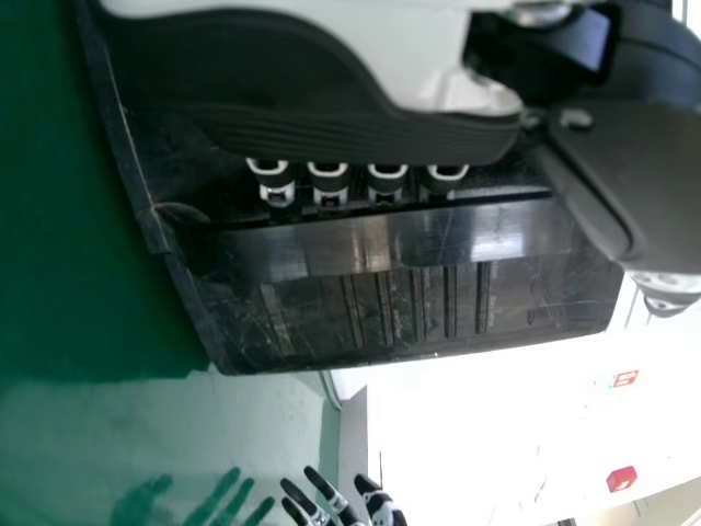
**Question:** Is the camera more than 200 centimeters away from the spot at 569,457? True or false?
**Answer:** False.

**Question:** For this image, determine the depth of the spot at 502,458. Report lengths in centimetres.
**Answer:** Roughly 95 centimeters.

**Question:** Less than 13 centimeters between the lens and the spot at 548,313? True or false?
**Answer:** False.

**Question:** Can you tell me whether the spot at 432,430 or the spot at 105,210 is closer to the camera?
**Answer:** The spot at 105,210.

